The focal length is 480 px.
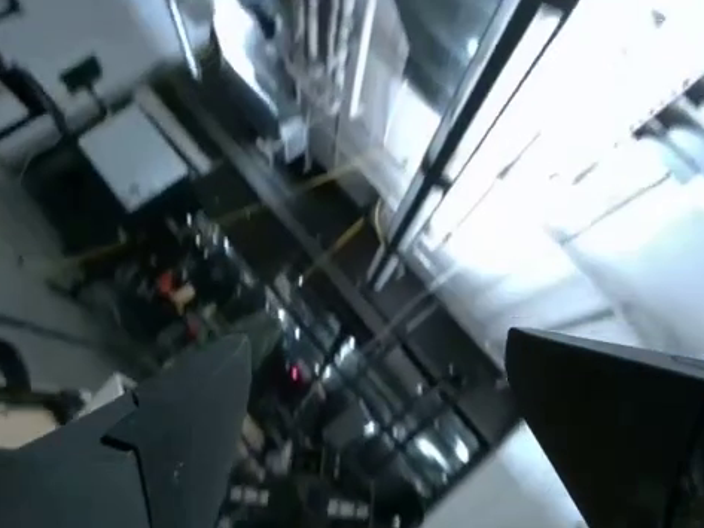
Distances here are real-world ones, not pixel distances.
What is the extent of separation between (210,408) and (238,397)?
0.013 meters

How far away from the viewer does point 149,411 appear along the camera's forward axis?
7.0cm

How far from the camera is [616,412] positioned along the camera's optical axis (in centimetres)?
6.9

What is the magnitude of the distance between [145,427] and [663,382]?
2.81 inches

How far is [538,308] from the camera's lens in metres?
3.179

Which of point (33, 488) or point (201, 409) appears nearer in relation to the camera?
point (33, 488)

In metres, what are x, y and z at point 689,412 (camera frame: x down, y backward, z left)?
(0.018, -0.060, -0.042)

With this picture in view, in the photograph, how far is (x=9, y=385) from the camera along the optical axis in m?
0.595

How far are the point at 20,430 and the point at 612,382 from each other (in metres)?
0.706

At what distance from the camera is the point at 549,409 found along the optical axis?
0.287 ft

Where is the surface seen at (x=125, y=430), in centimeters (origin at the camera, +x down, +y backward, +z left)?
(2.3, -6.4, 3.1)

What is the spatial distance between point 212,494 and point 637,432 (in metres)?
0.068

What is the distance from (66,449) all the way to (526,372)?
8.0 cm

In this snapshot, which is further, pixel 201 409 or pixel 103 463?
pixel 201 409

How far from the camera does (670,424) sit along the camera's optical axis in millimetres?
60

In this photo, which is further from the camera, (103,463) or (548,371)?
(548,371)

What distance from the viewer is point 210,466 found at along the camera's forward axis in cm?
8.2

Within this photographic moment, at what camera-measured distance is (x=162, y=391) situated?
0.249 feet

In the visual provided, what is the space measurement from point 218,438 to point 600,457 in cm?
6.3

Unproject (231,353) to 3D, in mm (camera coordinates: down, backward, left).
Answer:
(18, -94, 24)

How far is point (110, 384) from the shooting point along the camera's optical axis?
584mm
